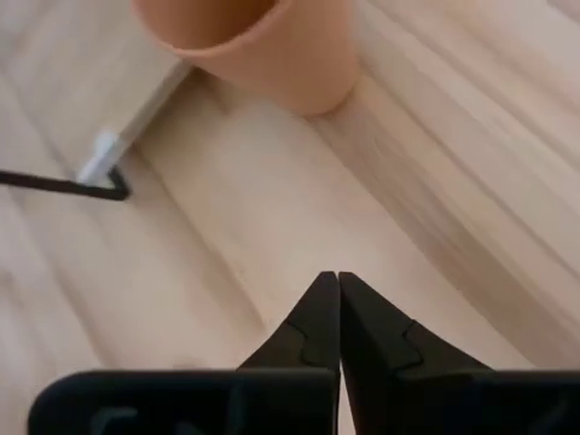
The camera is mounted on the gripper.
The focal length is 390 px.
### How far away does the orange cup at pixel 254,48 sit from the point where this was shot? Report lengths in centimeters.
about 15.0cm

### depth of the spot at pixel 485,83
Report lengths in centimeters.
about 22.3cm

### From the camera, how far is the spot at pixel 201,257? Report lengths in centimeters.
about 29.3cm

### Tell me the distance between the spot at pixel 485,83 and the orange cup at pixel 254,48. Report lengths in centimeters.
about 14.7cm

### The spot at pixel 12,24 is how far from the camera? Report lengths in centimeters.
about 33.0cm

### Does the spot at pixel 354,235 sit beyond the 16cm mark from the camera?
yes

